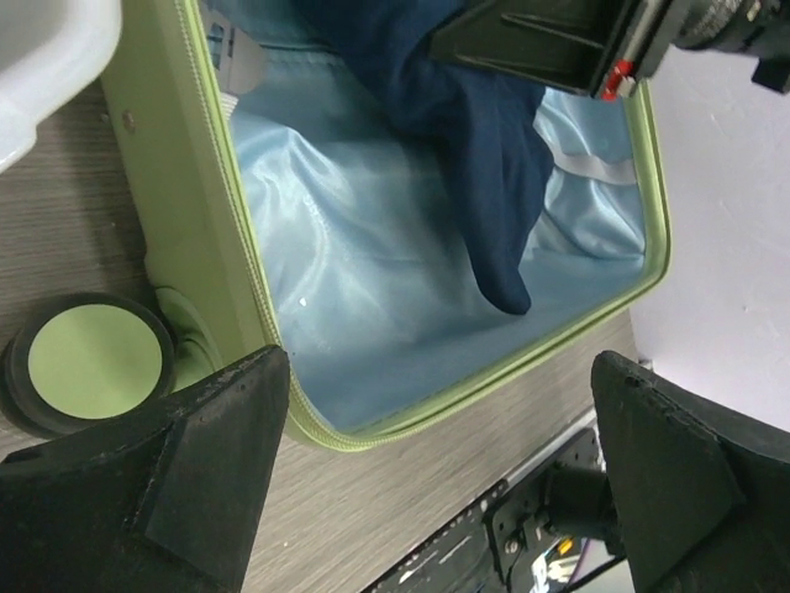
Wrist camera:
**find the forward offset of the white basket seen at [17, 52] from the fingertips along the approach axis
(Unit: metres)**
0.074

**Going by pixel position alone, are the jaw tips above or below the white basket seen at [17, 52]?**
below

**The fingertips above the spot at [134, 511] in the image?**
yes

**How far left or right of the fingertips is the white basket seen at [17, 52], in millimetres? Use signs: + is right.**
-125

